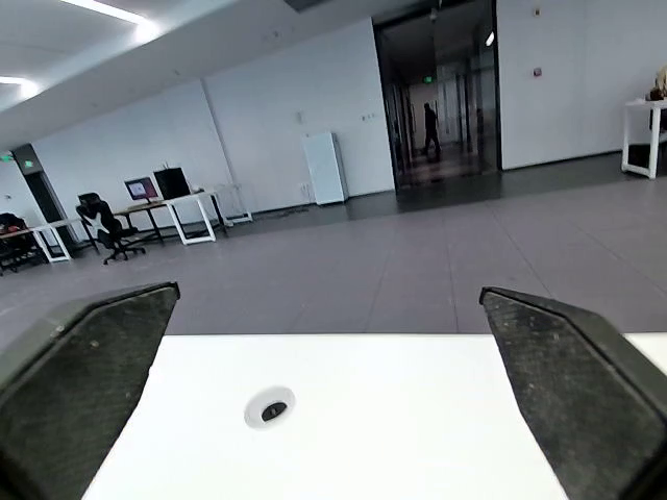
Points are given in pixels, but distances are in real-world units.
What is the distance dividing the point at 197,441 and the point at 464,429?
261mm

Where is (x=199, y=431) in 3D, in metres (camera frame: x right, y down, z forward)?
(-0.141, 0.173, 0.338)

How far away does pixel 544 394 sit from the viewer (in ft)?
0.234

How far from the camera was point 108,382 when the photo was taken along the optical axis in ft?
0.225

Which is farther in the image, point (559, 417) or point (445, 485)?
point (445, 485)

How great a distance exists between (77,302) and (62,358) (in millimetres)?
15

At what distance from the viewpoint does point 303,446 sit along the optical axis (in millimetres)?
295

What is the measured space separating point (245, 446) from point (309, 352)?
0.142 meters

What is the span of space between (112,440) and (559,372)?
9.7cm

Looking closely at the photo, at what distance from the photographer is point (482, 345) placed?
37.2 cm

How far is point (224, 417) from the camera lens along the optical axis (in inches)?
13.72

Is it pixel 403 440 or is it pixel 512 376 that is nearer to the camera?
pixel 512 376

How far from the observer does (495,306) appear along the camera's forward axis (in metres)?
0.090

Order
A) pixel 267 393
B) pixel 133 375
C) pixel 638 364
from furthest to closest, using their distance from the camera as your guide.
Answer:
pixel 267 393
pixel 133 375
pixel 638 364

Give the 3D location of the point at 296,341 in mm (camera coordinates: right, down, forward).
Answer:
(-52, 105, 458)

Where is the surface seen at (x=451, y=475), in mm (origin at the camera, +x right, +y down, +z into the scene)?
(92, 159, 245)

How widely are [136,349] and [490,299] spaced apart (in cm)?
9.6

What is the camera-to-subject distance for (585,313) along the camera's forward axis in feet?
0.218

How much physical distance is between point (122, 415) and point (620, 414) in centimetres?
9.9

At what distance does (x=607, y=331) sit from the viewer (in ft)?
0.202

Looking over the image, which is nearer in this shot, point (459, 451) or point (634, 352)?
point (634, 352)

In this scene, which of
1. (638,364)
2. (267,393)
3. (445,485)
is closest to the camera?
(638,364)

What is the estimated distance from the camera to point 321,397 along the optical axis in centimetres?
34.8
